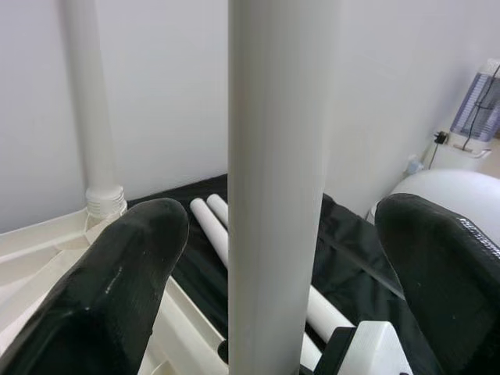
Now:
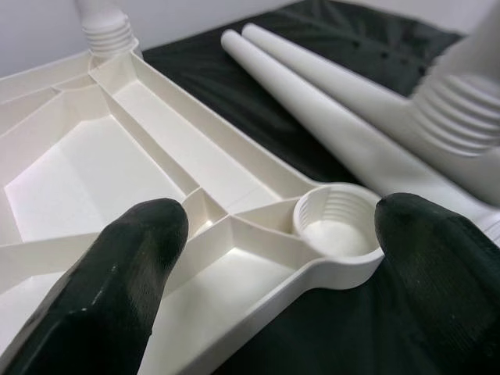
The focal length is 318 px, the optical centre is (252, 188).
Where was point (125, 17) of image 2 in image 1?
[121, 189]
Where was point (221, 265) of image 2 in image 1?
out of view
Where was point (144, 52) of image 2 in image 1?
[127, 207]
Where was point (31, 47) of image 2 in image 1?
[41, 207]
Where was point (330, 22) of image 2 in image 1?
hidden
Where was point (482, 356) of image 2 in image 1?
on the gripper
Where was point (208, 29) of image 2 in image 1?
[181, 187]
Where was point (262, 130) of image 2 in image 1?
[218, 296]
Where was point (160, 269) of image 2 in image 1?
on the gripper
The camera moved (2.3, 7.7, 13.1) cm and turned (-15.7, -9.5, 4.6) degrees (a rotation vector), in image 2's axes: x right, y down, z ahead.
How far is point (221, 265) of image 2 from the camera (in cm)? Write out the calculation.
Match in image 1: out of view, so can't triangulate
Estimated depth ≈ 19.8 cm
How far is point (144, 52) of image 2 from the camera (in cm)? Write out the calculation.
Match in image 1: (127, 207)
Lens distortion: small
Corrected for the turn = (127, 207) rotated by (15.7, 9.5, -4.6) degrees = (182, 128)
Shift in y = 128 - 52 = 76 px
Pixels from centre = 128 - 188 = -60 px
Depth = (focal length · move down - pixels from centre · move ahead) / shift = (318 · 7.7 - (-60) · 13.1) / 76 = (2448.6 - (-786)) / 76 = 3234.6 / 76 = 42.6 cm
